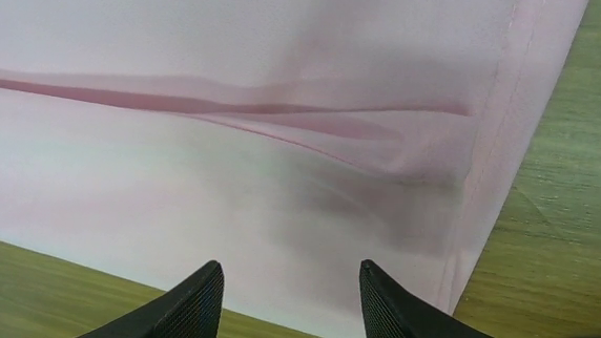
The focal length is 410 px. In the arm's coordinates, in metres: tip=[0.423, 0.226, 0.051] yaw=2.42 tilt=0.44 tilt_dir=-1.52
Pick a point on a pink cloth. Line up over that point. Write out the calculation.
Pink cloth: at (128, 81)
Spot straight below the gripper: (313, 225)
Error right in the picture: about -0.076 m
Error up in the picture: about 0.054 m
Picture right, in the arm's axes = (cos(yaw), sin(yaw)) = (cos(2.42), sin(2.42)) = (-0.751, 0.661)
Picture up, in the arm's axes = (-sin(yaw), cos(yaw)) = (-0.661, -0.751)
Move = error right * picture right + error up * picture up = -0.076 * (-0.751, 0.661) + 0.054 * (-0.661, -0.751) = (0.021, -0.091) m
Goal = tip + move = (0.423, 0.226) + (0.021, -0.091) = (0.444, 0.135) m
Length of the move = sqrt(0.021^2 + (-0.091)^2) = 0.093 m
Lined up already (within 0.02 m)? 0.093 >= 0.02, so no
